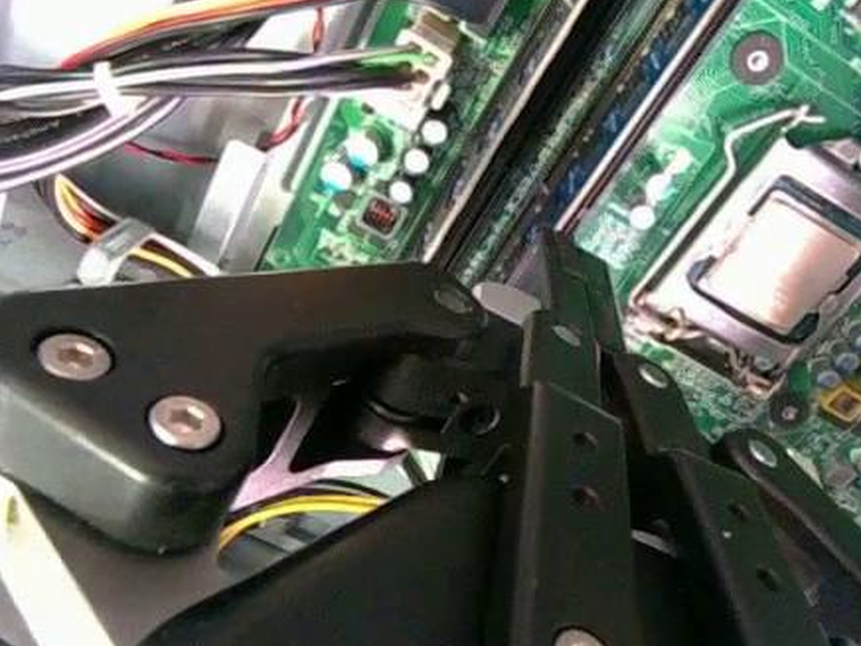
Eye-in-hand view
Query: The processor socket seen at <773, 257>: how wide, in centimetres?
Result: 7 centimeters.
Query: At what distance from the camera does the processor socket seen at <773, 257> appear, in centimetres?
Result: 20 centimeters.
